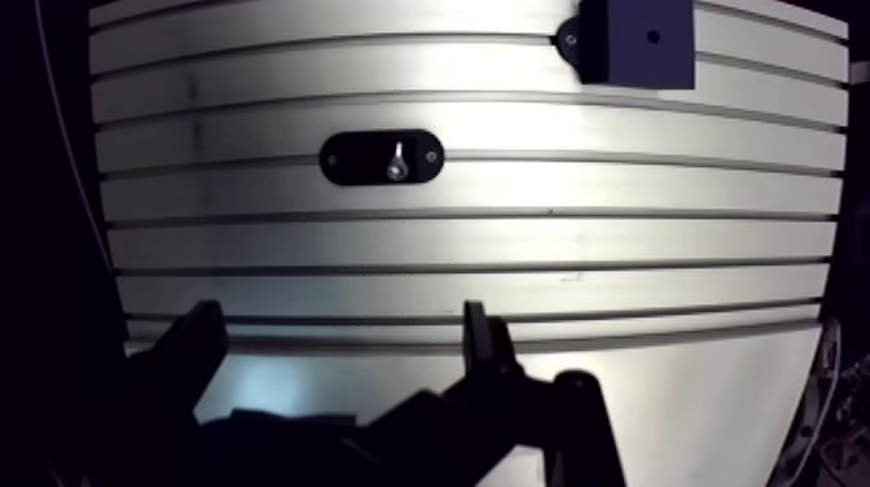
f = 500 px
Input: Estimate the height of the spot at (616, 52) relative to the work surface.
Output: Approximately 7.0 cm.
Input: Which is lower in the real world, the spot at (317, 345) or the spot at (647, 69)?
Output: The spot at (317, 345).
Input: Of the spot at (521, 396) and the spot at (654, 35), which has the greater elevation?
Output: The spot at (521, 396).
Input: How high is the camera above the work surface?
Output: Approximately 41.9 cm.
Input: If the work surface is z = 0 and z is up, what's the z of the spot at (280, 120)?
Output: Approximately 0.0 cm.
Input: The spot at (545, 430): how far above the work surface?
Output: Approximately 31.8 cm.
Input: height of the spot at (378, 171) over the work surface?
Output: Approximately 1.8 cm.
